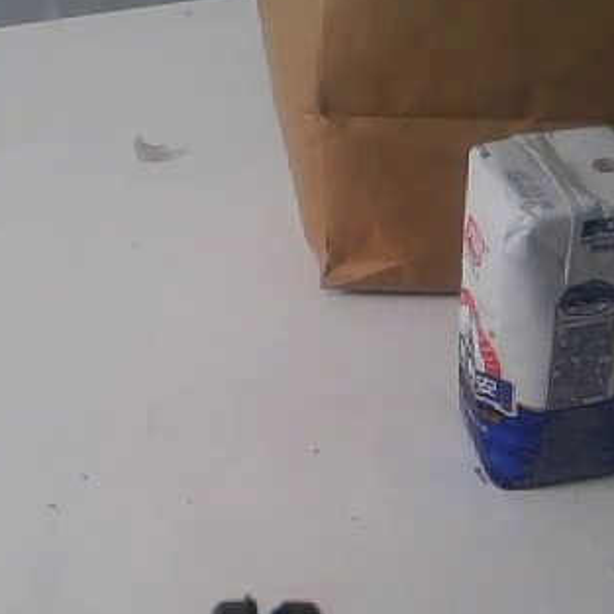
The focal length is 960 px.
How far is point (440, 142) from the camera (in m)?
0.295
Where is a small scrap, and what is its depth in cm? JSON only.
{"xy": [152, 152], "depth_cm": 47.6}
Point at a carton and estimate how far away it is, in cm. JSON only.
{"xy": [552, 310], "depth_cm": 23.0}
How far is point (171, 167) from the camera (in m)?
0.461
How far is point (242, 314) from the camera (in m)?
0.360
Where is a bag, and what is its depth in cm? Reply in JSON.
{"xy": [573, 106], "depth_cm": 27.7}
